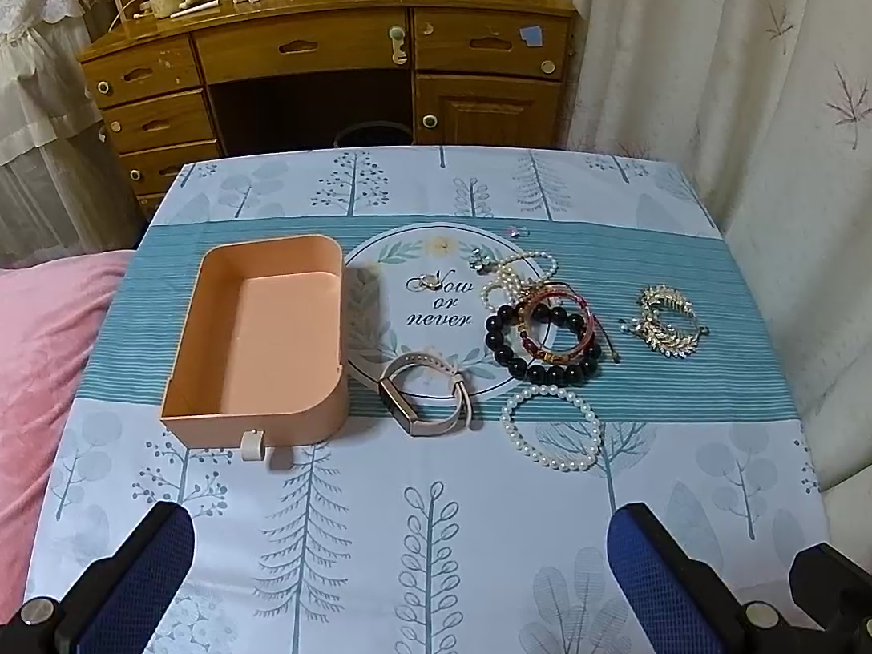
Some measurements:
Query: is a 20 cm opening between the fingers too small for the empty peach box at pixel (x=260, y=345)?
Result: No.
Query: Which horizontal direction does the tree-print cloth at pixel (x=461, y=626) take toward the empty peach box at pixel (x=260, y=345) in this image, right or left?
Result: Left.
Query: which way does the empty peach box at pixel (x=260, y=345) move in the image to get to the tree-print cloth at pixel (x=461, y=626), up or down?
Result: Down.
